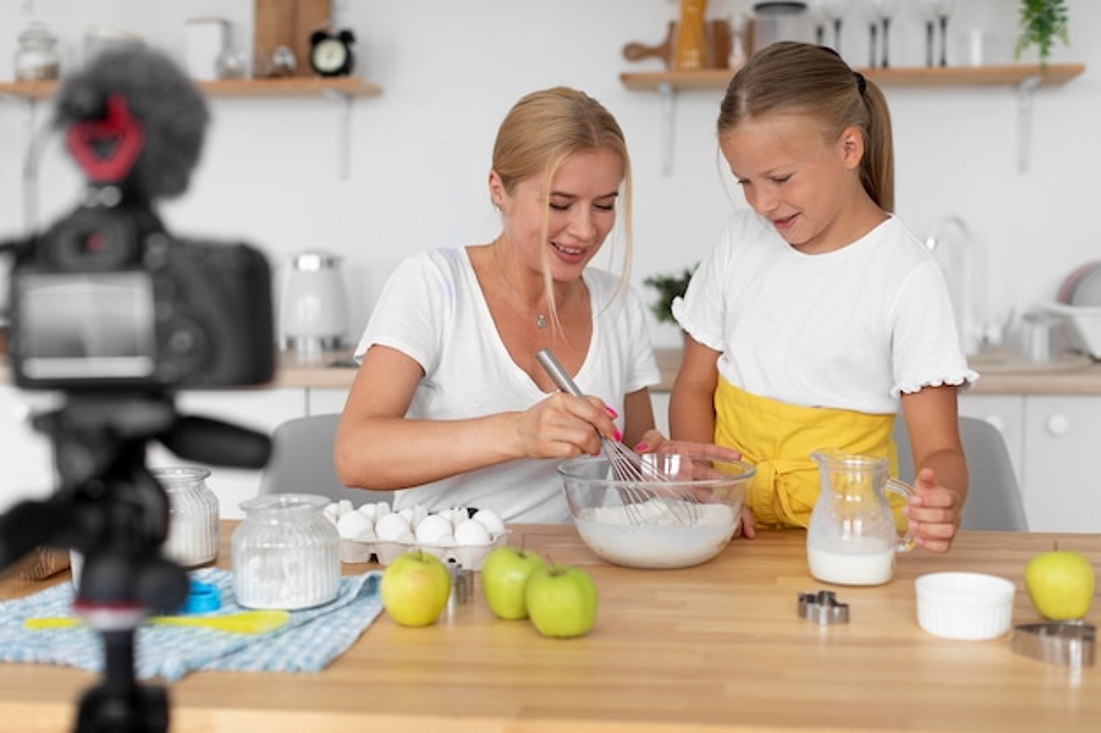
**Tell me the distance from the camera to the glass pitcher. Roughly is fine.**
I'd estimate 2.1 meters.

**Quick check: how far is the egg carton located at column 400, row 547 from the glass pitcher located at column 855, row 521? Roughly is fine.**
Somewhere around 0.5 meters.

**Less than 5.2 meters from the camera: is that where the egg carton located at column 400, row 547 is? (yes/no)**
yes

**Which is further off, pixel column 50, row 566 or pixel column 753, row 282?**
Pixel column 753, row 282 sits farther back.

